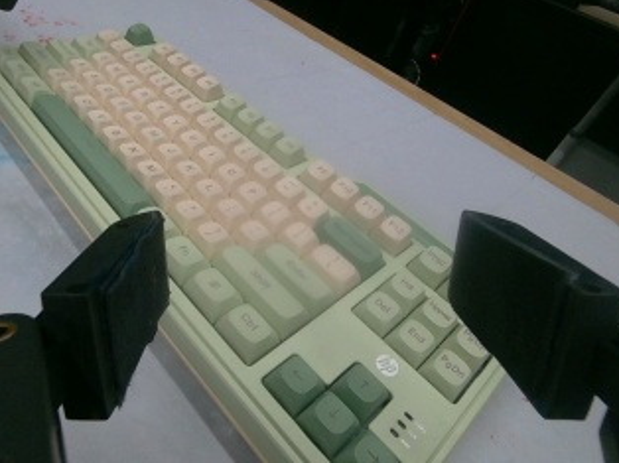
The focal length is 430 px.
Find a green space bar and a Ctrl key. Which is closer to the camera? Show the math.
Green space bar: at (127, 196), depth ≈ 21.5 cm
Ctrl key: at (245, 330), depth ≈ 17.4 cm
Compare the depths: 17.4 < 21.5
Answer: Ctrl key
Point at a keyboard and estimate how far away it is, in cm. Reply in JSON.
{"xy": [332, 353], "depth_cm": 18.1}
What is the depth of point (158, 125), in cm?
27.2
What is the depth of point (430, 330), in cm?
19.5
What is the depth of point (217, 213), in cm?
22.2
